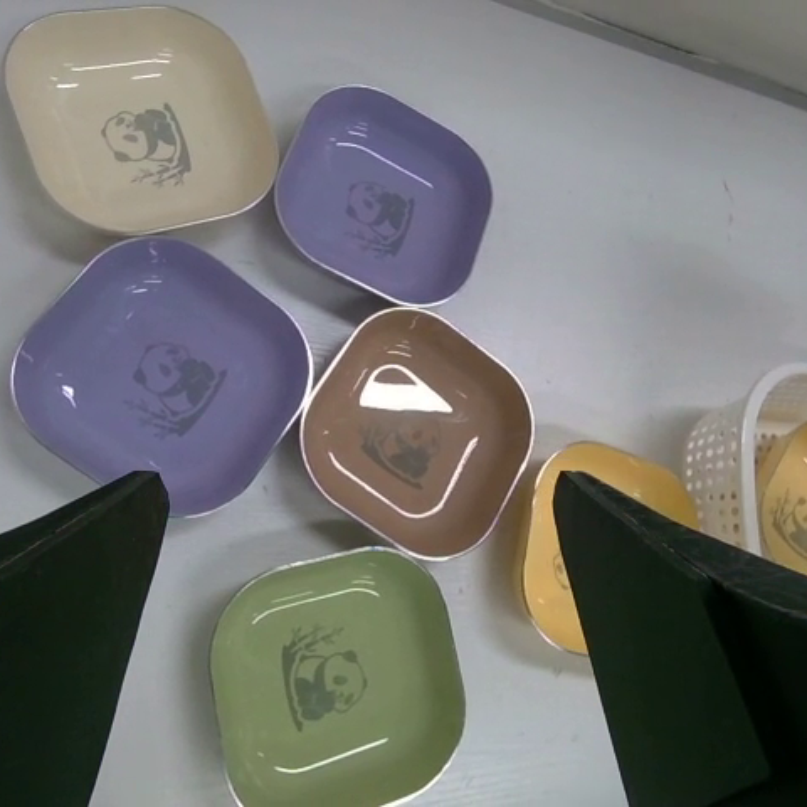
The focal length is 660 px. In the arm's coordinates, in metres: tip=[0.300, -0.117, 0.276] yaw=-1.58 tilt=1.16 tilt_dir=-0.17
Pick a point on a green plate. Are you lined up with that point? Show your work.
Green plate: at (338, 690)
Where the gripper would land if lowered straight down: (217, 540)
Gap right in the image ≈ 0.078 m
Gap up in the image ≈ -0.088 m
Image right, in the arm's axes = (cos(yaw), sin(yaw)) = (cos(-1.58), sin(-1.58)) = (-0.009, -1.000)
Image up, in the arm's axes = (-sin(yaw), cos(yaw)) = (1.000, -0.009)
Move = gap right × image right + gap up × image up = 0.078 × (-0.009, -1.000) + (-0.088) × (1.000, -0.009) = (-0.089, -0.077) m
Goal = tip + move = (0.300, -0.117) + (-0.089, -0.077) = (0.211, -0.194) m
Distance to move = √((-0.089)² + (-0.077)²) = 0.118 m
Lined up (within 0.02 m)? 0.118 ≥ 0.02, so no
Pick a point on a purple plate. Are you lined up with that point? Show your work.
Purple plate: at (163, 369)
Where the gripper would land if lowered straight down: (217, 540)
Gap right in the image ≈ -0.038 m
Gap up in the image ≈ 0.101 m
Image right, in the arm's axes = (cos(yaw), sin(yaw)) = (cos(-1.58), sin(-1.58)) = (-0.009, -1.000)
Image up, in the arm's axes = (-sin(yaw), cos(yaw)) = (1.000, -0.009)
Move = gap right × image right + gap up × image up = -0.038 × (-0.009, -1.000) + 0.101 × (1.000, -0.009) = (0.101, 0.037) m
Goal = tip + move = (0.300, -0.117) + (0.101, 0.037) = (0.401, -0.080) m
Distance to move = √(0.101² + 0.037²) = 0.108 m
Lined up (within 0.02 m)? 0.108 ≥ 0.02, so no
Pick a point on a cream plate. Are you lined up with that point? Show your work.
Cream plate: at (137, 105)
Where the gripper would land if lowered straight down: (217, 540)
Gap right in the image ≈ -0.069 m
Gap up in the image ≈ 0.273 m
Image right, in the arm's axes = (cos(yaw), sin(yaw)) = (cos(-1.58), sin(-1.58)) = (-0.009, -1.000)
Image up, in the arm's axes = (-sin(yaw), cos(yaw)) = (1.000, -0.009)
Move = gap right × image right + gap up × image up = -0.069 × (-0.009, -1.000) + 0.273 × (1.000, -0.009) = (0.274, 0.067) m
Goal = tip + move = (0.300, -0.117) + (0.274, 0.067) = (0.574, -0.050) m
Distance to move = √(0.274² + 0.067²) = 0.282 m
Lined up (within 0.02 m)? 0.282 ≥ 0.02, so no
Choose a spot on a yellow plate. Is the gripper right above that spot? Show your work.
Yellow plate: at (638, 478)
Where the gripper would land if lowered straight down: (217, 540)
Gap right in the image ≈ 0.293 m
Gap up in the image ≈ 0.047 m
Image right, in the arm's axes = (cos(yaw), sin(yaw)) = (cos(-1.58), sin(-1.58)) = (-0.009, -1.000)
Image up, in the arm's axes = (-sin(yaw), cos(yaw)) = (1.000, -0.009)
Move = gap right × image right + gap up × image up = 0.293 × (-0.009, -1.000) + 0.047 × (1.000, -0.009) = (0.044, -0.293) m
Goal = tip + move = (0.300, -0.117) + (0.044, -0.293) = (0.344, -0.410) m
Distance to move = √(0.044² + (-0.293)²) = 0.296 m
Lined up (within 0.02 m)? 0.296 ≥ 0.02, so no
